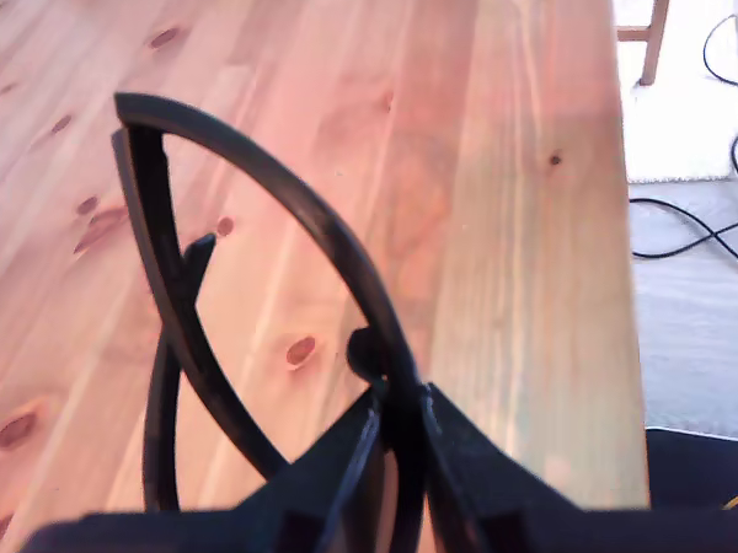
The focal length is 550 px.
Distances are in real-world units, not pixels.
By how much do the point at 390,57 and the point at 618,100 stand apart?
0.155 meters

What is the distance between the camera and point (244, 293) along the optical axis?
30.5cm

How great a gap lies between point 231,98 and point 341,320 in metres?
0.214

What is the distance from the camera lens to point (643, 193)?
1.162 meters

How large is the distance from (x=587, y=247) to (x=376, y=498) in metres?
0.193

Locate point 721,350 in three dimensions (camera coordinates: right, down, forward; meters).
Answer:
(0.599, 0.126, 0.935)

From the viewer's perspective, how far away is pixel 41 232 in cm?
37.8

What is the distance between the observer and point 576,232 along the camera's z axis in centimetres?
27.1

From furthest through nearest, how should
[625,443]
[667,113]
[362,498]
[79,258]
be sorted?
[667,113]
[79,258]
[625,443]
[362,498]

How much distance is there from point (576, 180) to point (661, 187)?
3.319 feet

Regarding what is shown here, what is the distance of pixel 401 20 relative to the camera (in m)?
0.406

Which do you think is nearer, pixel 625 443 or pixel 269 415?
pixel 625 443

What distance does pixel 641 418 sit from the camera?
8.60 inches

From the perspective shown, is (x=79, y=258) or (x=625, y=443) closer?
(x=625, y=443)

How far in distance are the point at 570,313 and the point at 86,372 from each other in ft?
0.819

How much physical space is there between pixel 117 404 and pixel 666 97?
4.491 feet

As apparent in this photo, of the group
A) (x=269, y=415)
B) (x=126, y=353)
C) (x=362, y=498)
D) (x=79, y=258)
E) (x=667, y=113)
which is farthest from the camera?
(x=667, y=113)

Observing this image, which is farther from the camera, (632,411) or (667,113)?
(667,113)

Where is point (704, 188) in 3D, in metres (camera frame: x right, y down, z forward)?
(0.682, -0.179, 1.124)

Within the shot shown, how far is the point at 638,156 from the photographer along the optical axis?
121.3 cm

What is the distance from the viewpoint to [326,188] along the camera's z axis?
33.2 cm

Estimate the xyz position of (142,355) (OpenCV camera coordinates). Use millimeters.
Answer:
(-120, 42, 299)

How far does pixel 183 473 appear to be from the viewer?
0.840 feet
